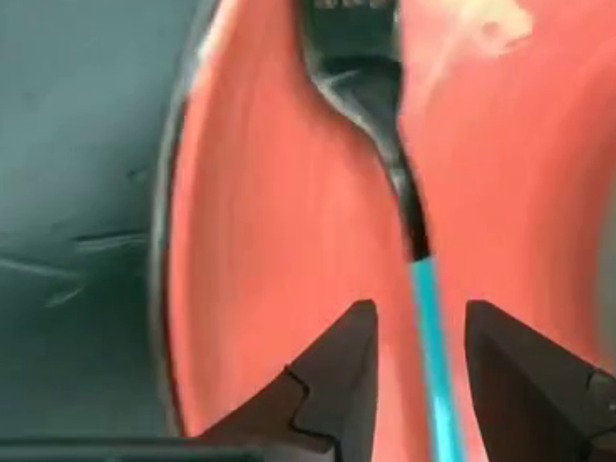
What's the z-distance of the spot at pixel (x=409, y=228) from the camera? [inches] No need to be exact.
5 in
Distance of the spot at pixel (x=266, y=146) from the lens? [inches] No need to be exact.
4 in
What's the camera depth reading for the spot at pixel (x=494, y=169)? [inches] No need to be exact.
5 in
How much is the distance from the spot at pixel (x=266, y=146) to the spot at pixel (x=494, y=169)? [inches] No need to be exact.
2 in
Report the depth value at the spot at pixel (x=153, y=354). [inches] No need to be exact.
5 in
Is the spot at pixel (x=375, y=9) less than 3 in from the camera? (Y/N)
N
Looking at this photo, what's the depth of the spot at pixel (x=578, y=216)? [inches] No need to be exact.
5 in
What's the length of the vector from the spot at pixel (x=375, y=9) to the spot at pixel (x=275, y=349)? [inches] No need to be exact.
3 in
